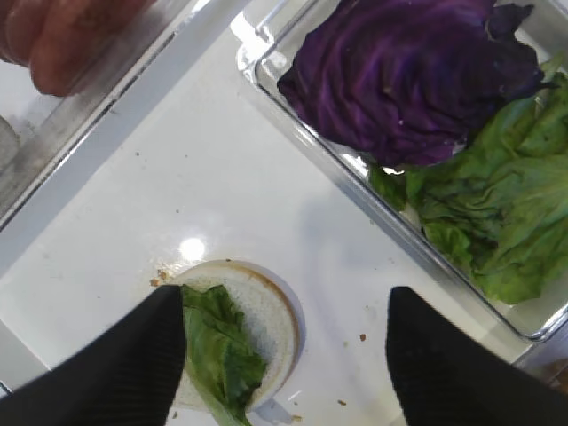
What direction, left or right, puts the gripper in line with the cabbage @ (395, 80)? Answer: Right.
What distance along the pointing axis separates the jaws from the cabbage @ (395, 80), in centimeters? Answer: ~11.3 centimeters.
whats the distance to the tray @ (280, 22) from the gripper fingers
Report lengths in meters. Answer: ~0.193 meters.
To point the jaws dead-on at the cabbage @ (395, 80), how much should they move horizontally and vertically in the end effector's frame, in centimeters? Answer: Right by 5.2 centimeters and up by 5.1 centimeters.
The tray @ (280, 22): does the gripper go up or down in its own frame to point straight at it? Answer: Up.
